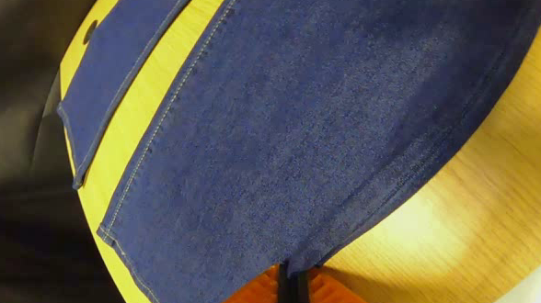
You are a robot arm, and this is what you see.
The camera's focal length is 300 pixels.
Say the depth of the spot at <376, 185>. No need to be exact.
approximately 13 cm
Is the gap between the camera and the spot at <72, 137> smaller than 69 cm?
yes
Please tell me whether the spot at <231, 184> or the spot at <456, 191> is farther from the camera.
the spot at <231, 184>
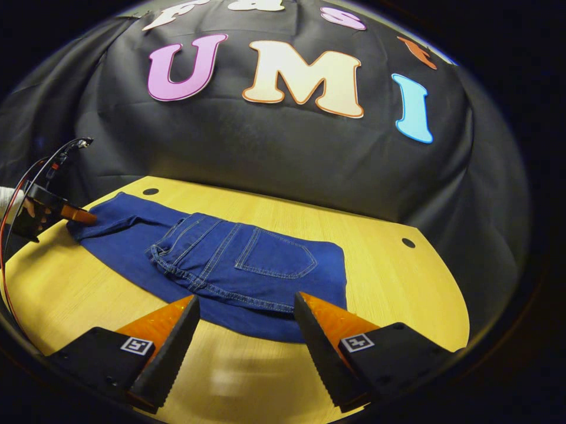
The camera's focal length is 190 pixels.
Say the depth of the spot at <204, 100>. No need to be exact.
approximately 46 cm
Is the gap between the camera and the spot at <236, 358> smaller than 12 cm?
no
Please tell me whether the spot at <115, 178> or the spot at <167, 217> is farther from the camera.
the spot at <115, 178>
